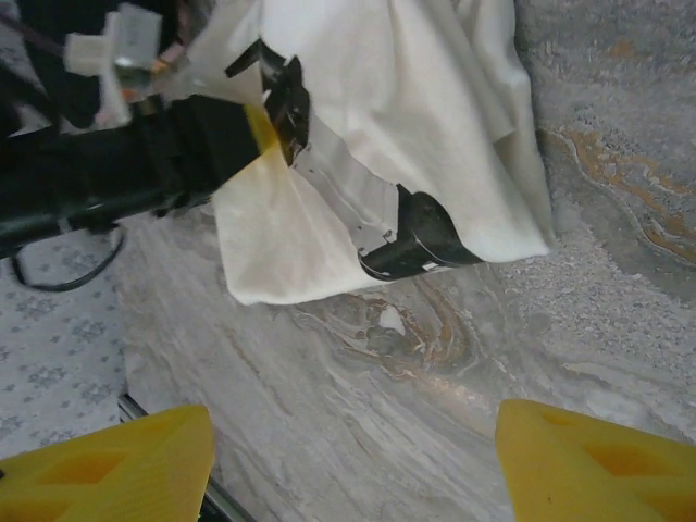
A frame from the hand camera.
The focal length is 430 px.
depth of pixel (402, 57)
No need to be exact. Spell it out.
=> One hundred ninety-six millimetres
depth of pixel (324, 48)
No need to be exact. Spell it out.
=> Two hundred twenty-nine millimetres
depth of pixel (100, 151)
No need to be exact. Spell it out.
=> Two hundred forty-three millimetres
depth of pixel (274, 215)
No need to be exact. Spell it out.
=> Two hundred ninety-seven millimetres
